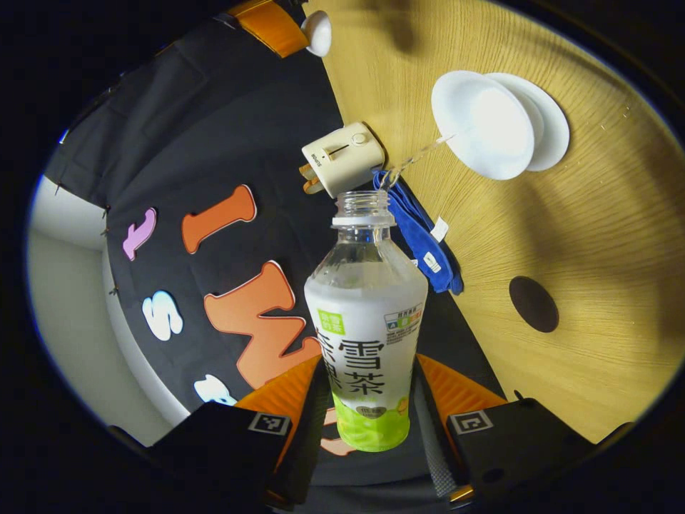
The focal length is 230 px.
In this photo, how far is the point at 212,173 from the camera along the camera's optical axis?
0.611m

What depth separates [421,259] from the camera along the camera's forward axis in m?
0.549

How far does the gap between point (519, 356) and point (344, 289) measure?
1.476ft

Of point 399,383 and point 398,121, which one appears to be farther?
point 398,121

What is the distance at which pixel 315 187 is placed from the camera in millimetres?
592

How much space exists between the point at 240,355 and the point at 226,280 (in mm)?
267

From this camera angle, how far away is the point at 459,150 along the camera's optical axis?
0.136 m

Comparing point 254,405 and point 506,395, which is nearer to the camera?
point 254,405

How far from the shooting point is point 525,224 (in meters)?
0.177

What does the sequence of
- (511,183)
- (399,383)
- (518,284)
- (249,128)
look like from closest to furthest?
(399,383) < (511,183) < (518,284) < (249,128)

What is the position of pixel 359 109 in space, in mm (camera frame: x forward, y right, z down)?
(412, 27, -376)

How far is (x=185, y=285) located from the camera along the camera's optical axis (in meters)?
0.676

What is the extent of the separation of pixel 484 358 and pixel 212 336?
2.808 feet

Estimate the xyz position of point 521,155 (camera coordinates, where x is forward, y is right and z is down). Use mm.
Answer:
(83, 95, -64)

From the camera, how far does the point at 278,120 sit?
0.527m

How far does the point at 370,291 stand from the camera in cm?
8.6

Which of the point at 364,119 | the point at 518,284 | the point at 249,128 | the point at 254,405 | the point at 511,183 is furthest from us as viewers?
the point at 249,128

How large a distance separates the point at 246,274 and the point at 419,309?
2.099ft

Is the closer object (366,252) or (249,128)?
(366,252)

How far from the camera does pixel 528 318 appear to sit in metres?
0.238

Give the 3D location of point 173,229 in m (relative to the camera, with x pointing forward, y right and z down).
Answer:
(0.698, -0.660, -0.122)

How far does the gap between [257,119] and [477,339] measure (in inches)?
37.86

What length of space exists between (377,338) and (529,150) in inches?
5.13
